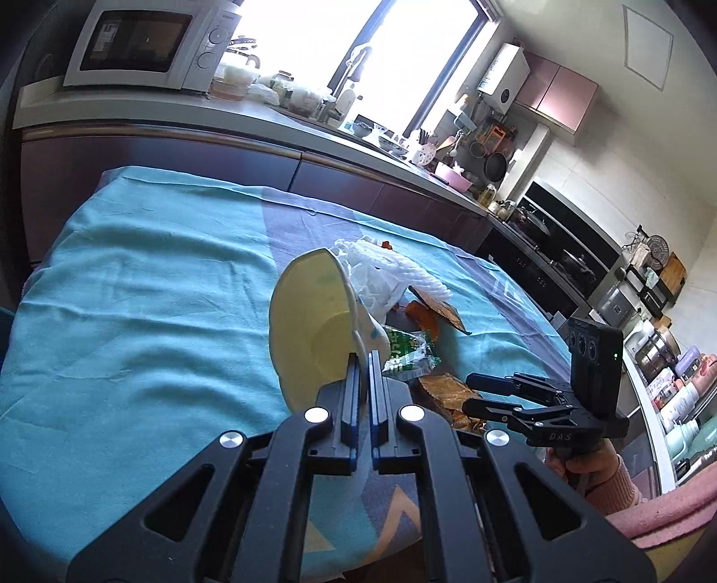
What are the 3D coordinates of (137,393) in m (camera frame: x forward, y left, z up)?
(0.111, 0.128, -0.059)

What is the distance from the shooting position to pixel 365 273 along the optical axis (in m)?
0.271

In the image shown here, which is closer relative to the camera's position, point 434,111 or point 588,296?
point 588,296

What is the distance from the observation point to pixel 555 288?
1.339 meters

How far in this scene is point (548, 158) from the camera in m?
1.574

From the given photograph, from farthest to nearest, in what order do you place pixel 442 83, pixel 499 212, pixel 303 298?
pixel 499 212 > pixel 442 83 > pixel 303 298

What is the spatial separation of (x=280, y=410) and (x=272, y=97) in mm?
1134

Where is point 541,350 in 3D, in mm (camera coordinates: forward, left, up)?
(452, -355, -121)

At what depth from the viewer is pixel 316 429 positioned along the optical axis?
0.236 feet

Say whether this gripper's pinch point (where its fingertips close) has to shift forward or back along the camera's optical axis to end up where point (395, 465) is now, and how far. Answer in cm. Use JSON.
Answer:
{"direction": "back", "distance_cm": 6.5}

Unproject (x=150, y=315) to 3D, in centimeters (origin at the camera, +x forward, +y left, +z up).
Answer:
(15.2, 14.8, -1.8)

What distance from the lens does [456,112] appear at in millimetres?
1451

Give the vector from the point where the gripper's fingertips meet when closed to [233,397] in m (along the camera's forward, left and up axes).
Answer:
(0.017, 0.078, -0.031)

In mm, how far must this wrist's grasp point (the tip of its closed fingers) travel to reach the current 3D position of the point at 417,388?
118

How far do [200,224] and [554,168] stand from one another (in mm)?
2250

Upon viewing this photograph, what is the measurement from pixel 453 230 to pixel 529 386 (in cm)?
133.0

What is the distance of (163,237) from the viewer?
209 millimetres

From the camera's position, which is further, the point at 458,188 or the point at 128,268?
the point at 458,188

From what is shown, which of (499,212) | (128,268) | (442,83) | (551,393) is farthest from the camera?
(499,212)

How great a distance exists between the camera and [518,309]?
0.570 metres

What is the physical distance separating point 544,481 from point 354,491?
128 mm

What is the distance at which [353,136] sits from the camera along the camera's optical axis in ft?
4.007

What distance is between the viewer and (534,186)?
5.487 ft

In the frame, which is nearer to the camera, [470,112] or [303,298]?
[303,298]

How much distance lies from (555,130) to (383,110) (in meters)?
1.333

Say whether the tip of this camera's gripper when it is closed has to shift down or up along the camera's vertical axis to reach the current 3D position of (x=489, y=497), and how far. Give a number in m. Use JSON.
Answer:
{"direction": "down", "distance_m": 0.019}

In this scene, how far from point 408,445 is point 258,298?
191 mm
